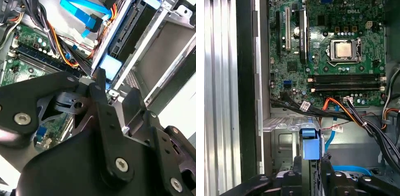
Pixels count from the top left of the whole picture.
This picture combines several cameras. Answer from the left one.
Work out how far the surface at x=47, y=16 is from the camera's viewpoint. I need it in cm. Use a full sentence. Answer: Measured from the camera, the surface at x=47, y=16 is 31.0 centimeters away.
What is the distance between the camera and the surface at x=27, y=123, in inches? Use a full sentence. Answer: Along the camera's viewing axis, the surface at x=27, y=123 is 2.6 inches out.
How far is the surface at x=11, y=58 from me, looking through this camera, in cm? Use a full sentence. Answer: The surface at x=11, y=58 appears at a camera distance of 33.4 centimeters.
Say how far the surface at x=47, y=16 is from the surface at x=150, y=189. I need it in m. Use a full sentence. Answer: distance from the surface at x=47, y=16 to the surface at x=150, y=189 is roughly 0.333 meters
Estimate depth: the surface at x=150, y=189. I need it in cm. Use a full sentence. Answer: In this image, the depth of the surface at x=150, y=189 is roughly 6.7 centimeters.
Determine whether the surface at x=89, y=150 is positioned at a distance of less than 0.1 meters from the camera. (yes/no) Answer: Yes.
